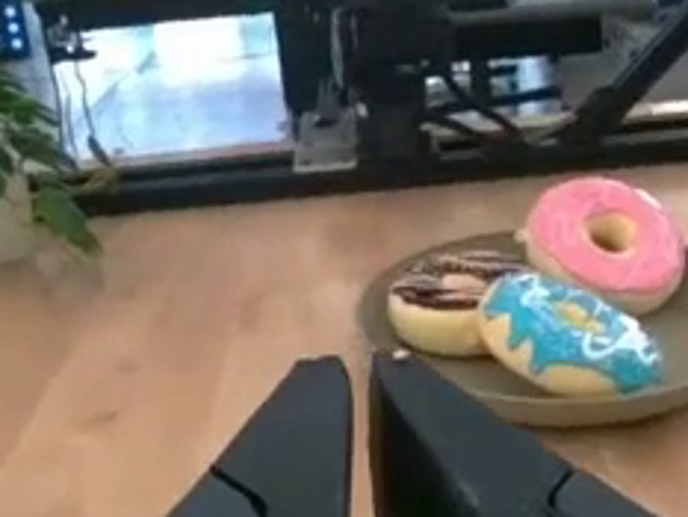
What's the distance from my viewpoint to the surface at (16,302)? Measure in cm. Its depth is about 58.5cm.
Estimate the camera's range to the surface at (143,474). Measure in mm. It's about 407mm away.
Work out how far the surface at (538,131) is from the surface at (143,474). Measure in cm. roughly 45.8cm
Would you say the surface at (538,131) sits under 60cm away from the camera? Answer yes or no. no
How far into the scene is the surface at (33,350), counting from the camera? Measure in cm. 52.6cm or so.
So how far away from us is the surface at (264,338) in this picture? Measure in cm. About 51.4cm.
